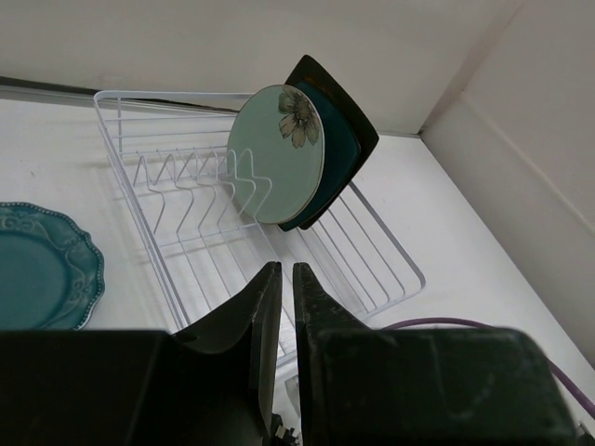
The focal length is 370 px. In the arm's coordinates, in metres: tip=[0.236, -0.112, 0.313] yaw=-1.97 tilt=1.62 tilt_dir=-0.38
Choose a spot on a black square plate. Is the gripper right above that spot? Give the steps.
Black square plate: pixel (349, 115)
Where the gripper would land: (180, 433)
Offset right in the picture ≈ 0.116 m
Offset up in the picture ≈ 0.342 m
Picture right, in the arm's axes = (cos(yaw), sin(yaw)) = (cos(-1.97), sin(-1.97)) = (-0.389, -0.921)
Picture up, in the arm's axes = (-sin(yaw), cos(yaw)) = (0.921, -0.389)
Move = offset right · picture right + offset up · picture up = 0.116 · (-0.389, -0.921) + 0.342 · (0.921, -0.389) = (0.270, -0.240) m
New position = tip + move = (0.236, -0.112) + (0.270, -0.240) = (0.506, -0.352) m
Length of the move = √(0.270² + (-0.240)²) = 0.361 m
Lined up (within 0.02 m)? 0.361 ≥ 0.02, so no
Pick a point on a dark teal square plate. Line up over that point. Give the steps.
Dark teal square plate: pixel (337, 164)
Where the gripper would land: (180, 433)
Offset right in the picture ≈ 0.120 m
Offset up in the picture ≈ 0.300 m
Picture right, in the arm's axes = (cos(yaw), sin(yaw)) = (cos(-1.97), sin(-1.97)) = (-0.389, -0.921)
Picture up, in the arm's axes = (-sin(yaw), cos(yaw)) = (0.921, -0.389)
Move = offset right · picture right + offset up · picture up = 0.120 · (-0.389, -0.921) + 0.300 · (0.921, -0.389) = (0.230, -0.227) m
New position = tip + move = (0.236, -0.112) + (0.230, -0.227) = (0.466, -0.339) m
Length of the move = √(0.230² + (-0.227)²) = 0.323 m
Already lined up (within 0.02 m)? 0.323 ≥ 0.02, so no
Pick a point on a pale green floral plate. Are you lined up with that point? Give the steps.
Pale green floral plate: pixel (277, 153)
Where the gripper would land: (180, 433)
Offset right in the picture ≈ 0.048 m
Offset up in the picture ≈ 0.337 m
Picture right, in the arm's axes = (cos(yaw), sin(yaw)) = (cos(-1.97), sin(-1.97)) = (-0.389, -0.921)
Picture up, in the arm's axes = (-sin(yaw), cos(yaw)) = (0.921, -0.389)
Move = offset right · picture right + offset up · picture up = 0.048 · (-0.389, -0.921) + 0.337 · (0.921, -0.389) = (0.292, -0.175) m
New position = tip + move = (0.236, -0.112) + (0.292, -0.175) = (0.528, -0.287) m
Length of the move = √(0.292² + (-0.175)²) = 0.340 m
Lined up (within 0.02 m)? 0.340 ≥ 0.02, so no
